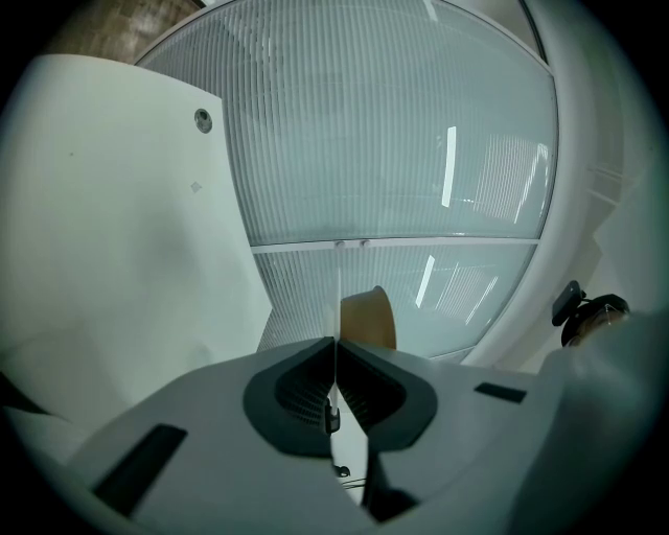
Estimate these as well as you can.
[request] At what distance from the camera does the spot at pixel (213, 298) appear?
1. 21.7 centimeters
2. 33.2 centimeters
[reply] 2. 33.2 centimeters
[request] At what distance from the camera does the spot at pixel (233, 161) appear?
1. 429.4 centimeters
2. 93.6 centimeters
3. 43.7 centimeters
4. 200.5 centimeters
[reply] 3. 43.7 centimeters
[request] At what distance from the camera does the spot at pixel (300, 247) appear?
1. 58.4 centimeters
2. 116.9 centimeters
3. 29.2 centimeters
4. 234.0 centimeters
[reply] 1. 58.4 centimeters
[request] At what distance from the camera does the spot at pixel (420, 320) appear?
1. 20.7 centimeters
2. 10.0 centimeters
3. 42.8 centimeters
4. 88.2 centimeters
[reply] 4. 88.2 centimeters
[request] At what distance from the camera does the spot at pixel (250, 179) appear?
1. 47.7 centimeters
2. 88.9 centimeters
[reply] 1. 47.7 centimeters
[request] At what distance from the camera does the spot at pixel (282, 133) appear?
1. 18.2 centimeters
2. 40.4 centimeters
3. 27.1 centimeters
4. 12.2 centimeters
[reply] 2. 40.4 centimeters
